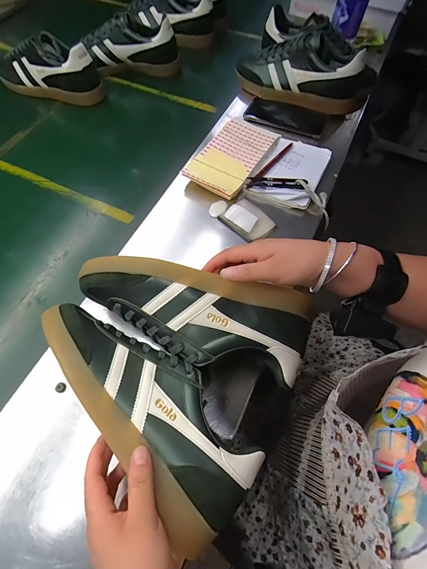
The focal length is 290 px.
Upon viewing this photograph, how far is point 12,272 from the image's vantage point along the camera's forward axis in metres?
0.472

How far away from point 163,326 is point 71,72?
0.630 m

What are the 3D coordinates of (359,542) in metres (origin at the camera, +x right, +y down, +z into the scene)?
(0.096, 0.170, 0.188)

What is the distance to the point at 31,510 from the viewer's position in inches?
11.88

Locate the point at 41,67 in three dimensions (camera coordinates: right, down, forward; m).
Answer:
(-0.372, -0.472, 0.618)

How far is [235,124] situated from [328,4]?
18.10 inches

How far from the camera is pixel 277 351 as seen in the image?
313mm

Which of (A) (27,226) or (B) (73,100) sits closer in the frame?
(A) (27,226)

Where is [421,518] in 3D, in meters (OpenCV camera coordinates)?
(0.124, 0.140, 0.170)

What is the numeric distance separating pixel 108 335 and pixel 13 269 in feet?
0.920

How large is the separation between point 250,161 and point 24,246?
16.70 inches

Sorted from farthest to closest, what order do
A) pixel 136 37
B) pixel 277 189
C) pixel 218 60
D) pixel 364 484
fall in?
1. pixel 218 60
2. pixel 136 37
3. pixel 277 189
4. pixel 364 484

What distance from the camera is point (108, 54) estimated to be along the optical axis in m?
0.673

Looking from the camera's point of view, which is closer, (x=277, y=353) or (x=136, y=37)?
(x=277, y=353)

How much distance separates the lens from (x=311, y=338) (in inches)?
20.12

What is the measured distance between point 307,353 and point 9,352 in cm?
46.7

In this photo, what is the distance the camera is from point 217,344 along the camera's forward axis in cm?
31.3

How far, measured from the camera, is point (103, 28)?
25.49 inches

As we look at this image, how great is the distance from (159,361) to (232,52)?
3.002 feet

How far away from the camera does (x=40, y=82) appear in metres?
0.640

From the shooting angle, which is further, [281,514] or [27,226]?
[27,226]

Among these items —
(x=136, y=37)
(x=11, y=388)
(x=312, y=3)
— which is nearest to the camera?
(x=11, y=388)

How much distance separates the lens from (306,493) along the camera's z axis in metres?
0.337
